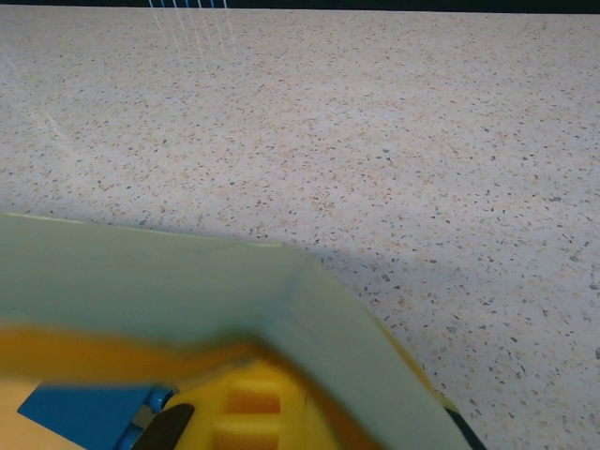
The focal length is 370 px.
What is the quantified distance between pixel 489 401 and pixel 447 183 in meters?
0.133

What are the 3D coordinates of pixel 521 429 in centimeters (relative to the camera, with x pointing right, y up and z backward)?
(8.8, -8.1, -14.6)

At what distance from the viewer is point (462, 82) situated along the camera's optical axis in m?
0.311

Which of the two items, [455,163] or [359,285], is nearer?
[359,285]

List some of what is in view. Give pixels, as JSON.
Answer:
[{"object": "blue cube", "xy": [85, 416]}]

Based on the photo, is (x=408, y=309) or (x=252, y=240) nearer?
(x=408, y=309)

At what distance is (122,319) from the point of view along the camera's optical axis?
0.657ft

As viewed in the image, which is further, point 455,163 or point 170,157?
point 170,157

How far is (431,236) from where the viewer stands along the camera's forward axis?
21.0 cm

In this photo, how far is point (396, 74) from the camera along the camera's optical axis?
1.074ft

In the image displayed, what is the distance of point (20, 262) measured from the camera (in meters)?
0.234

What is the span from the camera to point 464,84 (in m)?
0.309

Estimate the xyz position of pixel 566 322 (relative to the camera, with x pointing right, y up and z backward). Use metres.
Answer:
(0.126, -0.045, -0.172)

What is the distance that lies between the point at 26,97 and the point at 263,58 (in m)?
0.232

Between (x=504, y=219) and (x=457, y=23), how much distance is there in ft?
0.907

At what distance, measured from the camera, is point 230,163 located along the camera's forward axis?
0.265 m

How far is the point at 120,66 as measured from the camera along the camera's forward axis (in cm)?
38.0

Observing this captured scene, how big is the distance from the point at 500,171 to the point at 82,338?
27.1 cm
